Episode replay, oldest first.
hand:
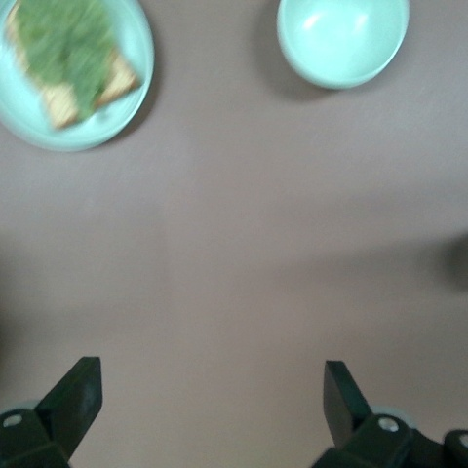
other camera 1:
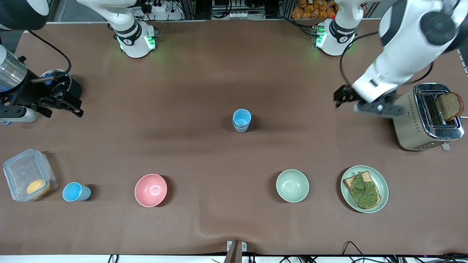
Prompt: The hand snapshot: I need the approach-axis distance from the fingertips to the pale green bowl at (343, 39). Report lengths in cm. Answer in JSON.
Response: {"answer_cm": 29.9}

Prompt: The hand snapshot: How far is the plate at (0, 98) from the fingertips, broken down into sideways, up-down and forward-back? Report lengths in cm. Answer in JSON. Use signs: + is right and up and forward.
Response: {"right_cm": -26.7, "up_cm": 20.2, "forward_cm": 29.2}

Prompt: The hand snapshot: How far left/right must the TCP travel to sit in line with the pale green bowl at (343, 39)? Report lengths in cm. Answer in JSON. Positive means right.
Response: {"right_cm": 13.4}

